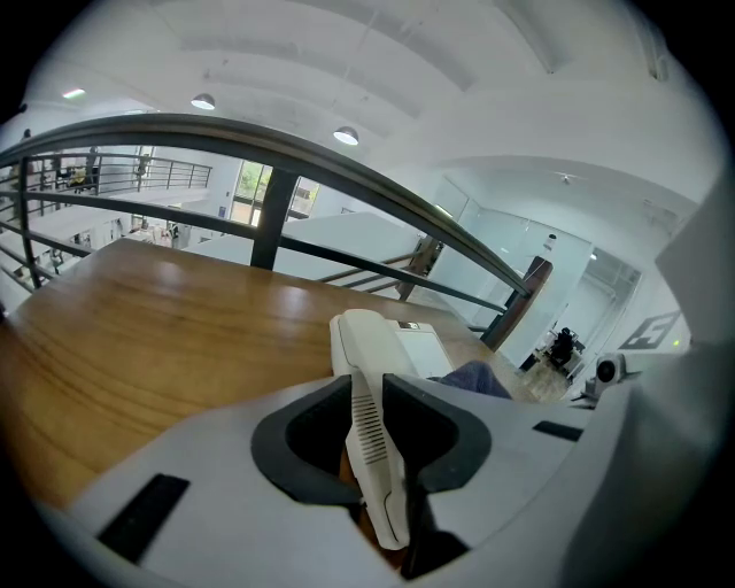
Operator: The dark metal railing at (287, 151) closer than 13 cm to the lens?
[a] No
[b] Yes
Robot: a
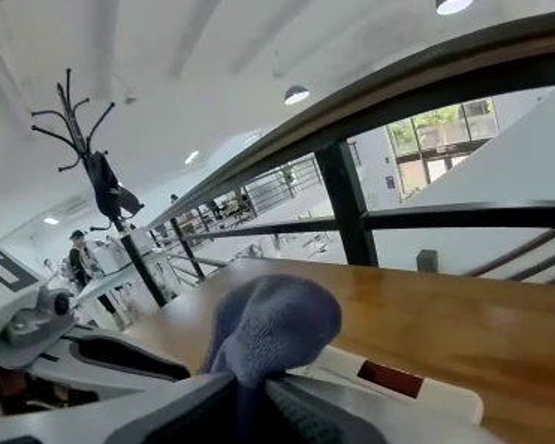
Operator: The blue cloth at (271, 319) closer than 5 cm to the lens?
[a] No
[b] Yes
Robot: a
